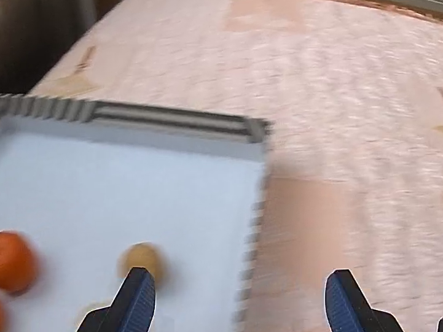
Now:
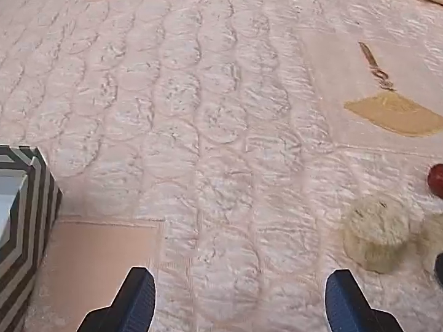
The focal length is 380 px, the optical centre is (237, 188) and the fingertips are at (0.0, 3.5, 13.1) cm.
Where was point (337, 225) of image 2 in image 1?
out of view
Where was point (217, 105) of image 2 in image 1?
[358, 118]
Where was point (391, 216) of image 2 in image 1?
out of view
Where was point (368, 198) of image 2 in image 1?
out of view
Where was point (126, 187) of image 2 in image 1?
[311, 160]
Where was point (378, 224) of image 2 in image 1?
out of view
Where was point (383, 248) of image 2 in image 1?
out of view
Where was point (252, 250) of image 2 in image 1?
[399, 203]
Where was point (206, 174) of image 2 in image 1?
[362, 158]
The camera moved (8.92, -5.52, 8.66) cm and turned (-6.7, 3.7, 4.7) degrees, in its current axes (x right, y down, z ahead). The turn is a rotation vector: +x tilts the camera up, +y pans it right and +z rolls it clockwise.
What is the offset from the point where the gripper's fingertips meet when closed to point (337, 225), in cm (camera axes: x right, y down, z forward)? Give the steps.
Match in image 1: out of view, so can't triangulate
Depth by eye ≈ 17.6 cm
Right of the camera ≈ 4.8 cm
Down from the camera ≈ 1.7 cm
From the fingertips = (right, down, depth) - fingertips = (4.8, 1.7, 17.6) - (0.0, 3.5, 13.1) = (4.8, -1.8, 4.5) cm
Between the fingers? no
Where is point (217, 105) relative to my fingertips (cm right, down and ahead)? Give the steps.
Match in image 1: (358, 118)
Lens distortion: too large to triangulate
Depth by eye ≈ 22.2 cm
Right of the camera ≈ -1.2 cm
Down from the camera ≈ -5.0 cm
From the fingertips = (right, down, depth) - fingertips = (-1.2, -5.0, 22.2) - (0.0, 3.5, 13.1) = (-1.2, -8.5, 9.1) cm
Between the fingers? no
